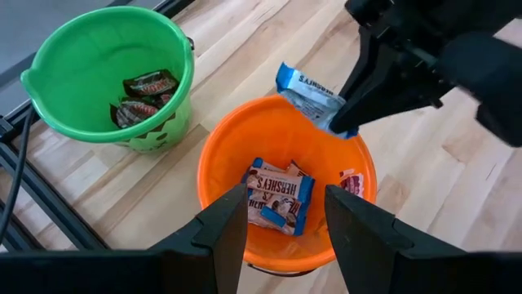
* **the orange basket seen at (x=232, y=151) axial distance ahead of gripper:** 7.3 in.
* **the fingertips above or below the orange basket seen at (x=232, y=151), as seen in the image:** Below.
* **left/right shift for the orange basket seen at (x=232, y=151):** Left by 1.8 in.
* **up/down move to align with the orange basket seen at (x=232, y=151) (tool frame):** Down by 1.9 in.
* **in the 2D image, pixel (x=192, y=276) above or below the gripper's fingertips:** Below.
